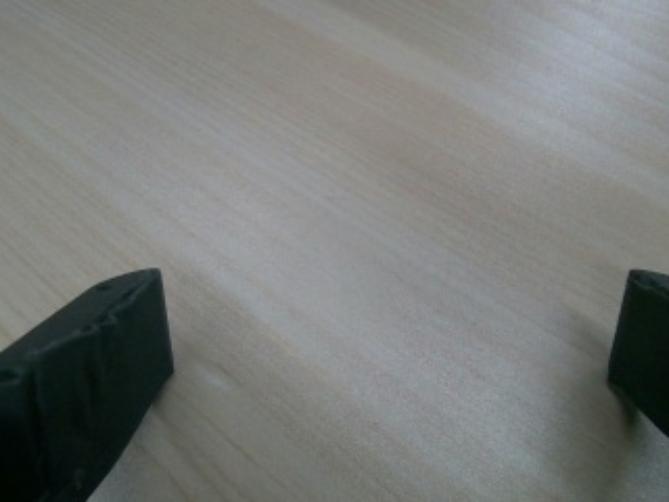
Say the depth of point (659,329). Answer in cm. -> 7.1
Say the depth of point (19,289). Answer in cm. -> 11.6
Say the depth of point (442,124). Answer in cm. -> 13.3
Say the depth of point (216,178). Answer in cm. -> 12.8
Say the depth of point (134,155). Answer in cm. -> 13.2
